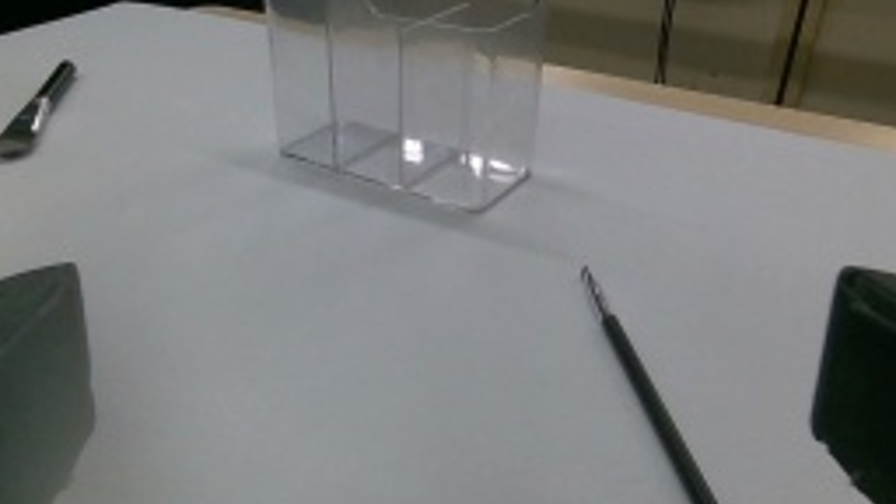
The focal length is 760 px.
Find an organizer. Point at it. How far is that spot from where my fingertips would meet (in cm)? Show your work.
Where the fingertips would meet: at (440, 284), depth ≈ 11.2 cm
Organizer: at (404, 29), depth ≈ 32.5 cm
Forward = object depth - fingertip depth = 32.5 - 11.2 = 21.3 cm
Right of the fingertips ≈ 0.1 cm
Down from the fingertips ≈ -9.6 cm
Straight-line distance = √(forward² + right² + down²) = √(21.3² + 0.1² + (-9.6)²) = 23.4 cm
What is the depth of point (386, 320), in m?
0.283
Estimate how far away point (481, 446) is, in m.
0.228
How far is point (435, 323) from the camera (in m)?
0.281
